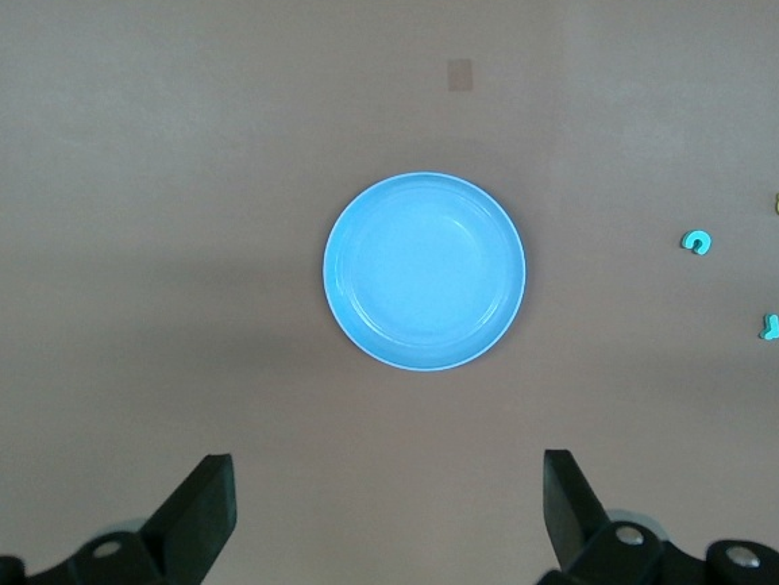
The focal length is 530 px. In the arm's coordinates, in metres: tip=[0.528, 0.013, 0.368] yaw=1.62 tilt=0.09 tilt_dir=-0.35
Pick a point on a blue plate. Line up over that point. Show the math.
Blue plate: at (425, 266)
Spot straight below the gripper: (427, 265)
Offset right in the picture ≈ -0.002 m
Offset up in the picture ≈ -0.001 m
Picture right, in the arm's axes = (cos(yaw), sin(yaw)) = (cos(1.62), sin(1.62)) = (-0.049, 0.999)
Picture up, in the arm's axes = (-sin(yaw), cos(yaw)) = (-0.999, -0.049)
Move = offset right × picture right + offset up × picture up = -0.002 × (-0.049, 0.999) + (-0.001) × (-0.999, -0.049) = (0.001, -0.002) m
Goal = tip + move = (0.528, 0.013) + (0.001, -0.002) = (0.529, 0.011) m
Distance to move = √(0.001² + (-0.002)²) = 0.002 m
Lined up before moving (within 0.02 m)? 0.002 < 0.02, so yes
